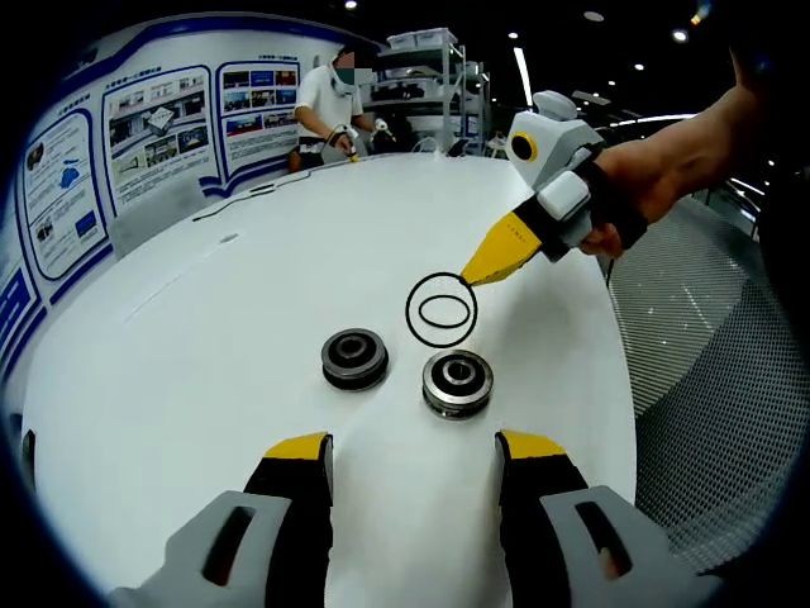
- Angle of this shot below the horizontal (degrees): 37
